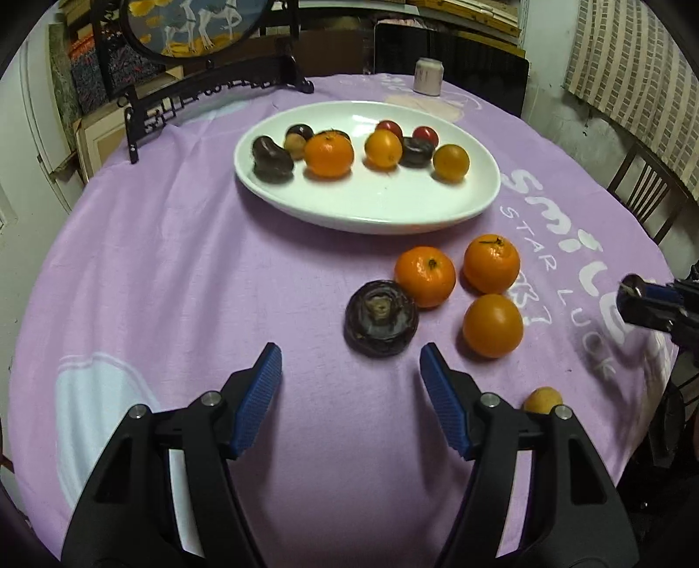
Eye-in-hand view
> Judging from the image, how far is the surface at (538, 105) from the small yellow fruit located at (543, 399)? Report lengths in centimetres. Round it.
182 cm.
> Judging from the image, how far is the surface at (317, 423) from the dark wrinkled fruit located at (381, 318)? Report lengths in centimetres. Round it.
6 cm.
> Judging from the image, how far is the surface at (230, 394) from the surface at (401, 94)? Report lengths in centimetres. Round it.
59 cm.
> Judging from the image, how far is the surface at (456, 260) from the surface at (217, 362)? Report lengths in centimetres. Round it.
17 cm.
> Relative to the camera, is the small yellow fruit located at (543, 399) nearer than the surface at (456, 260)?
Yes.
